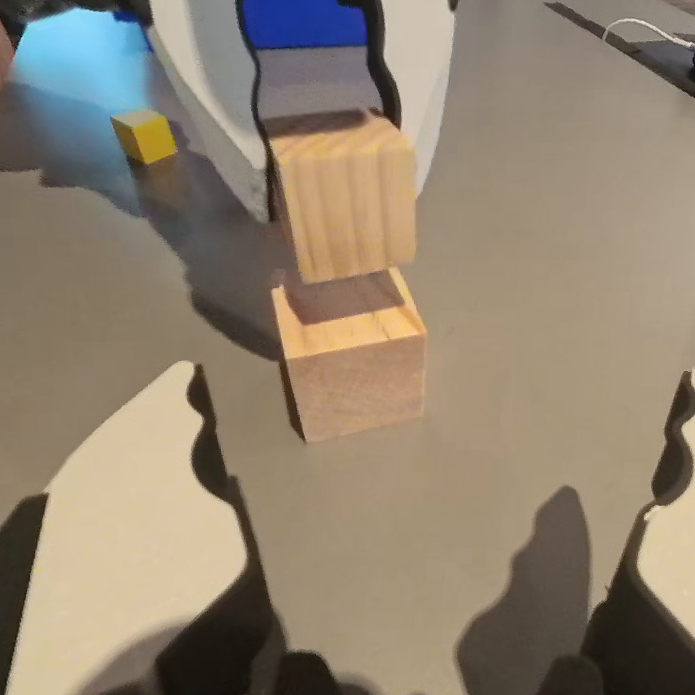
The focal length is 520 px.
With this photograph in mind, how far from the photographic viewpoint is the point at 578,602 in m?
0.158

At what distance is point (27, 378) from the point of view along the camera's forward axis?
0.258m

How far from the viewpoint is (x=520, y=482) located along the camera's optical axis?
193 mm

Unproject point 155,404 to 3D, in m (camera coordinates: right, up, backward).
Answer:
(-0.036, -0.012, -0.110)

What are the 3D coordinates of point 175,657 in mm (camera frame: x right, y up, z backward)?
(-19, -36, -62)

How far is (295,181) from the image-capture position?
6.11 inches

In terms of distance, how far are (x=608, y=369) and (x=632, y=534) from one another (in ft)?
0.592

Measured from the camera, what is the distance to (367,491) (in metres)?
0.199

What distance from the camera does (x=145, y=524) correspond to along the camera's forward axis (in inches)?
3.20

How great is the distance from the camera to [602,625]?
15.0 cm

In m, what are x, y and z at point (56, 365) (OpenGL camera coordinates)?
(-0.125, -0.010, -0.262)

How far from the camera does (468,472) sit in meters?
0.200

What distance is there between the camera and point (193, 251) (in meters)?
0.321
